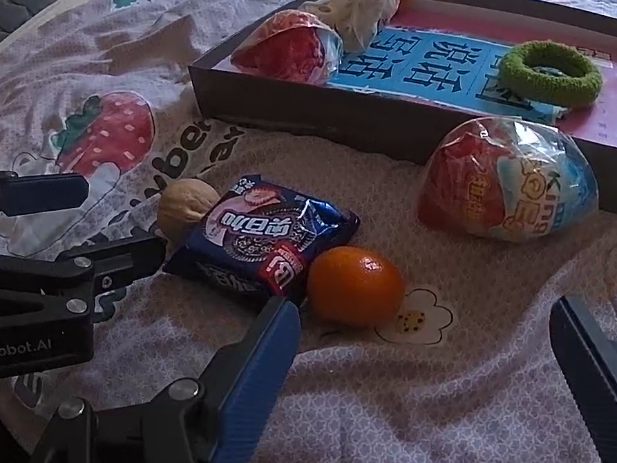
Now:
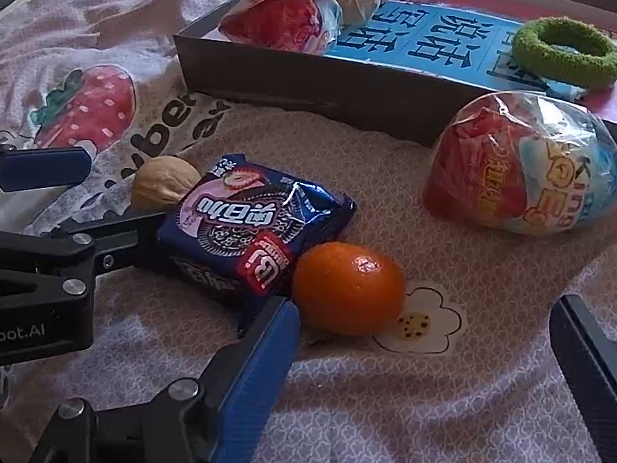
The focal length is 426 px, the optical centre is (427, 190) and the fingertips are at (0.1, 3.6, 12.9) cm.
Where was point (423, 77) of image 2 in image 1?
[417, 103]
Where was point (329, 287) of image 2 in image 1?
[339, 286]
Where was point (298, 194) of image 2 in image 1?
[310, 210]
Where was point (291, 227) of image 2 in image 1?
[305, 238]
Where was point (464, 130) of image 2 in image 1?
[451, 152]
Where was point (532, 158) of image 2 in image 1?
[508, 175]
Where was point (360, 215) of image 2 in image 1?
[363, 228]
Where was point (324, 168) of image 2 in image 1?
[330, 186]
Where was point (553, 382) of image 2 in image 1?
[533, 368]
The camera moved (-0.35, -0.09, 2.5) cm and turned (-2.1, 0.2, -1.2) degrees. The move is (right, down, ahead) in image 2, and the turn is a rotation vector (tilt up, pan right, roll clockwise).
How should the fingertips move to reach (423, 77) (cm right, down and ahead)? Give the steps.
Match in image 1: (417, 103)
Lens distortion: too large to triangulate
Depth ≈ 17.9 cm
Right of the camera ≈ -0.2 cm
Down from the camera ≈ -4.9 cm
From the fingertips = (right, down, depth) - fingertips = (-0.2, -4.9, 17.9) - (0.1, 3.6, 12.9) = (-0.3, -8.5, 5.0) cm
If I closed now, would that point be between the fingertips? no
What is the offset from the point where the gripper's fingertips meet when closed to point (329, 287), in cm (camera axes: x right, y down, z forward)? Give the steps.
Match in image 1: (339, 286)
Lens distortion: small
Without the rotation = (339, 286) rotated by (2.1, -0.2, 1.2) degrees = (336, 268)
Parallax in y = 268 - 287 = -19 px
Pixels from centre = 268 - 190 = 78 px
Depth = (focal length · move down - pixels from centre · move ahead) / parallax = (426 · (-0.09) - 78 · 2.5) / (-19) = (-38.34 - 195) / (-19) = -233.34 / (-19) = 12.3 cm
Right of the camera = (x - centre x) · depth / focal length = (329 - 427) · 12.3 / 426 = -2.8 cm
Down from the camera = (y - centre y) · depth / focal length = (287 - 190) · 12.3 / 426 = 2.8 cm
From the fingertips = (right, down, depth) - fingertips = (-2.8, 2.8, 12.3) - (0.1, 3.6, 12.9) = (-2.9, -0.8, -0.6) cm
If I closed now, would that point be between the fingertips? maybe
